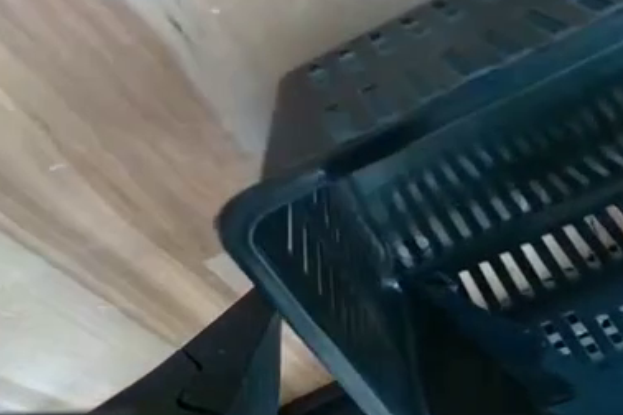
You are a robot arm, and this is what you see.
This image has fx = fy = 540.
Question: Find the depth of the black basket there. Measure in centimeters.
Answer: 15.4 centimetres

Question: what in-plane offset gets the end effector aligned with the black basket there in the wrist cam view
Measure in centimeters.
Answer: 7.0 centimetres to the right, 1.0 centimetres up

